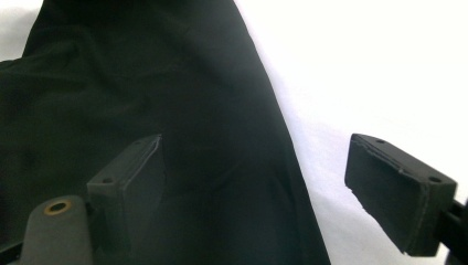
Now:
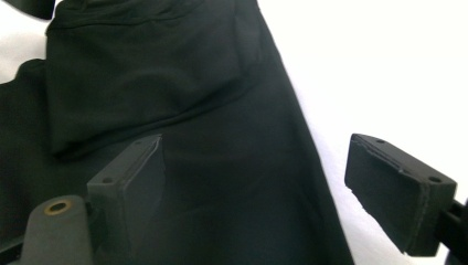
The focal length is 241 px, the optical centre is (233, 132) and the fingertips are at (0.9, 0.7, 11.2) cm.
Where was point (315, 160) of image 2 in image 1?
[289, 149]
